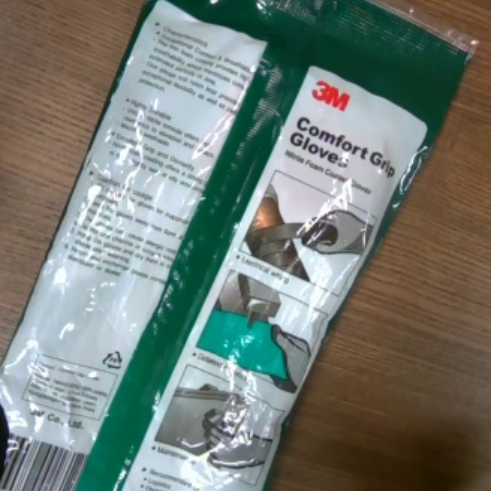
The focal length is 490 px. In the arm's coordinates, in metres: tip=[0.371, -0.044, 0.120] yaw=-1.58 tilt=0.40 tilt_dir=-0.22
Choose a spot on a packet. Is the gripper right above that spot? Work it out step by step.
Packet: pixel (286, 84)
Going straight down, the gripper lands at: (235, 302)
Error right in the picture ≈ 0.020 m
Error up in the picture ≈ 0.094 m
Picture right, in the arm's axes = (cos(yaw), sin(yaw)) = (cos(-1.58), sin(-1.58)) = (-0.009, -1.000)
Picture up, in the arm's axes = (-sin(yaw), cos(yaw)) = (1.000, -0.009)
Move = error right * picture right + error up * picture up = 0.020 * (-0.009, -1.000) + 0.094 * (1.000, -0.009) = (0.094, -0.021) m
Goal = tip + move = (0.371, -0.044) + (0.094, -0.021) = (0.465, -0.065) m
Distance to move = sqrt(0.094^2 + (-0.021)^2) = 0.096 m
Lined up (within 0.02 m)? 0.096 >= 0.02, so no
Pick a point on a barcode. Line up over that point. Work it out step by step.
Barcode: pixel (44, 467)
Going straight down, the gripper lands at: (235, 302)
Error right in the picture ≈ -0.084 m
Error up in the picture ≈ -0.074 m
Picture right, in the arm's axes = (cos(yaw), sin(yaw)) = (cos(-1.58), sin(-1.58)) = (-0.009, -1.000)
Picture up, in the arm's axes = (-sin(yaw), cos(yaw)) = (1.000, -0.009)
Move = error right * picture right + error up * picture up = -0.084 * (-0.009, -1.000) + (-0.074) * (1.000, -0.009) = (-0.073, 0.085) m
Goal = tip + move = (0.371, -0.044) + (-0.073, 0.085) = (0.298, 0.041) m
Distance to move = sqrt((-0.073)^2 + 0.085^2) = 0.112 m
Lined up before moving (within 0.02 m)? 0.112 >= 0.02, so no
